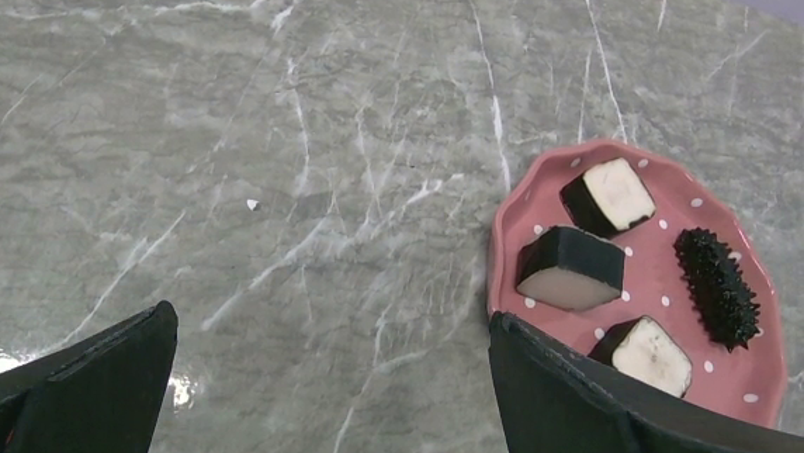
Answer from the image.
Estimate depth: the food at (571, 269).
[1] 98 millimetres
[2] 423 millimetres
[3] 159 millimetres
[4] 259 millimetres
[4]
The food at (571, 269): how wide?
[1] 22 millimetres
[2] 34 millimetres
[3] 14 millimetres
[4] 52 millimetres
[4]
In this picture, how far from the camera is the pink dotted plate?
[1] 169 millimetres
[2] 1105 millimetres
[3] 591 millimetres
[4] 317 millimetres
[4]
